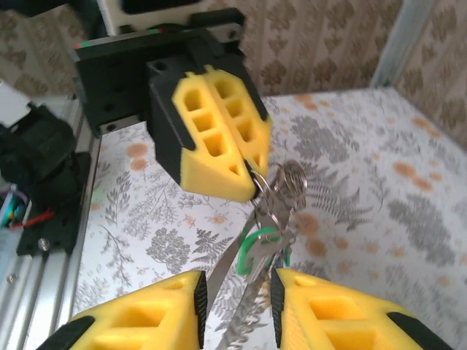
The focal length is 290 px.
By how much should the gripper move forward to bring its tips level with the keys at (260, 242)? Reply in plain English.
For the fingertips to be even with the keys at (260, 242), the arm must advance 4.7 cm.
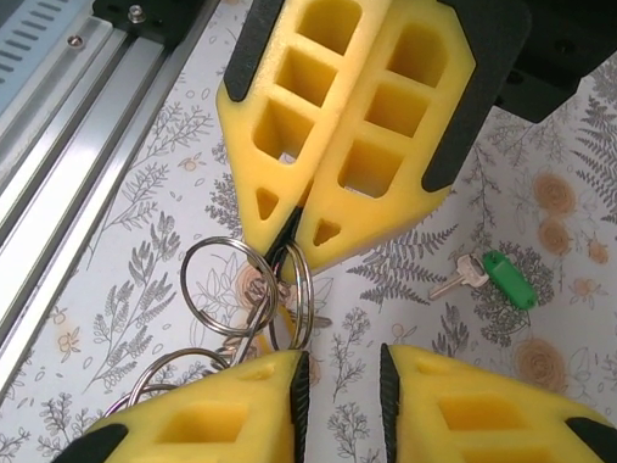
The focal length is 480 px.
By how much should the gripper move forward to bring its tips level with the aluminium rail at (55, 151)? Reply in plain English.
For the fingertips to be even with the aluminium rail at (55, 151), the arm must advance 22.8 cm.
